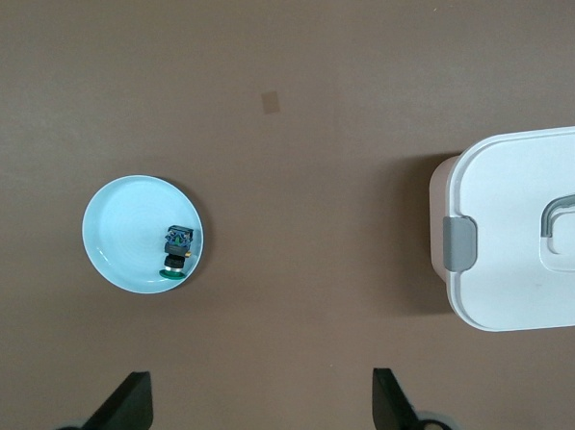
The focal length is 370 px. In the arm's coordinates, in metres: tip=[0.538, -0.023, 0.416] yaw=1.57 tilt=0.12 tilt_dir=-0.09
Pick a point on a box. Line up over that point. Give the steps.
Box: at (516, 240)
Going straight down, the gripper lands at: (284, 218)
Offset right in the image ≈ 0.270 m
Offset up in the image ≈ -0.004 m
Image right, in the arm's axes = (cos(yaw), sin(yaw)) = (cos(1.57), sin(1.57)) = (0.001, 1.000)
Image up, in the arm's axes = (-sin(yaw), cos(yaw)) = (-1.000, 0.001)
Move = offset right * image right + offset up * image up = 0.270 * (0.001, 1.000) + (-0.004) * (-1.000, 0.001) = (0.004, 0.270) m
New position = tip + move = (0.538, -0.023) + (0.004, 0.270) = (0.542, 0.247) m
Distance to move = sqrt(0.004^2 + 0.270^2) = 0.270 m
Lined up before moving (within 0.02 m)? 0.270 >= 0.02, so no
